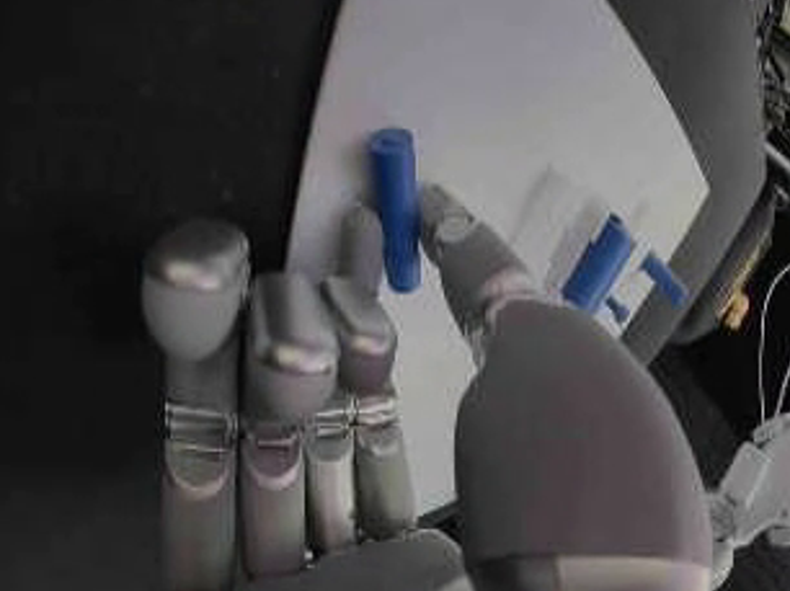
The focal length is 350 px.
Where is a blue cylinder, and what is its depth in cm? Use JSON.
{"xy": [391, 153], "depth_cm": 10.0}
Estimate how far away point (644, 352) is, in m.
0.532
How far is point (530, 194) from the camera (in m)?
0.154
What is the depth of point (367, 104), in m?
0.100
